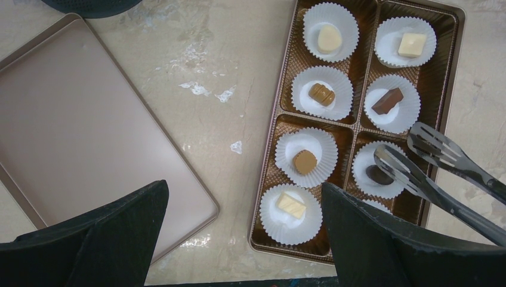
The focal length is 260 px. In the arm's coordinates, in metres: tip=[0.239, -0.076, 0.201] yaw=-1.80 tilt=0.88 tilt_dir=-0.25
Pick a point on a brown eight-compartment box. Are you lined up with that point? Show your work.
Brown eight-compartment box: at (354, 131)
Going straight down, the gripper lands at: (246, 168)
Offset right in the image ≈ 0.125 m
Offset up in the image ≈ 0.047 m
Image right, in the arm's axes = (cos(yaw), sin(yaw)) = (cos(-1.80), sin(-1.80)) = (-0.227, -0.974)
Image up, in the arm's axes = (-sin(yaw), cos(yaw)) = (0.974, -0.227)
Move = offset right × image right + offset up × image up = 0.125 × (-0.227, -0.974) + 0.047 × (0.974, -0.227) = (0.017, -0.132) m
Goal = tip + move = (0.239, -0.076) + (0.017, -0.132) = (0.256, -0.208) m
Length of the move = √(0.017² + (-0.132)²) = 0.133 m
Lined up (within 0.02 m)? 0.133 ≥ 0.02, so no
